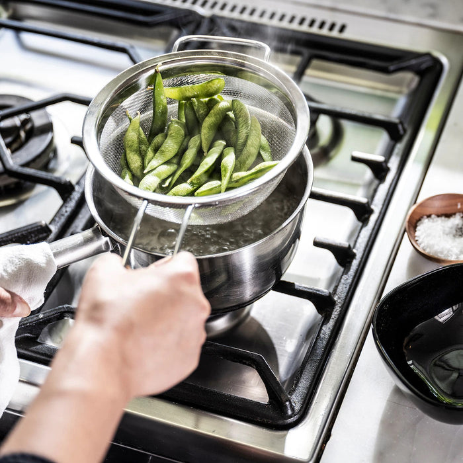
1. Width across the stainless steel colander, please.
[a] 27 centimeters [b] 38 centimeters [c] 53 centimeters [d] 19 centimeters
[d] 19 centimeters
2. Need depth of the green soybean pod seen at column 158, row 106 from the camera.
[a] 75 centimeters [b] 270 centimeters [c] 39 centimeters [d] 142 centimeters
[a] 75 centimeters
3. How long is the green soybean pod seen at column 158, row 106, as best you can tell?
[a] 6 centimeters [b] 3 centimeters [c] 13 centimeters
[a] 6 centimeters
